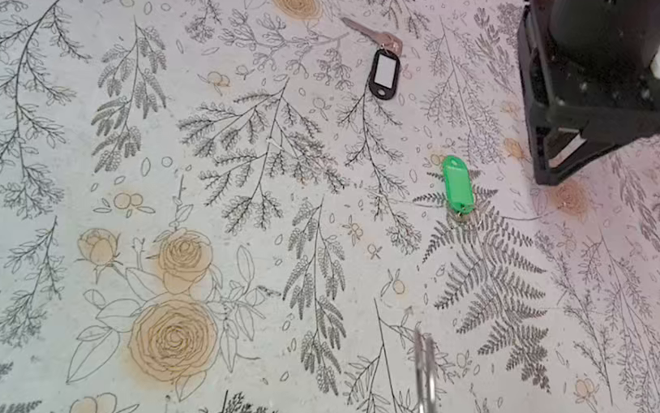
Say the depth of the spot at column 360, row 350. In inches, please. Answer in a sentence.
Answer:
The depth of the spot at column 360, row 350 is 12.3 in.
Find the real distance, not the image one, between the spot at column 360, row 350 and the spot at column 572, row 57. In inches, please. Answer in a sentence.
Answer:
The real-world distance between the spot at column 360, row 350 and the spot at column 572, row 57 is approximately 7.3 in.
Give me the range from the camera to the spot at column 418, row 194. In inches, please. Answer in a sentence.
Answer:
The distance from the camera to the spot at column 418, row 194 comes out to 14.9 in.
depth from camera for the spot at column 585, row 178
In inches, please. Answer in a sentence.
Answer:
In camera coordinates, the spot at column 585, row 178 has a depth of 17.7 in.
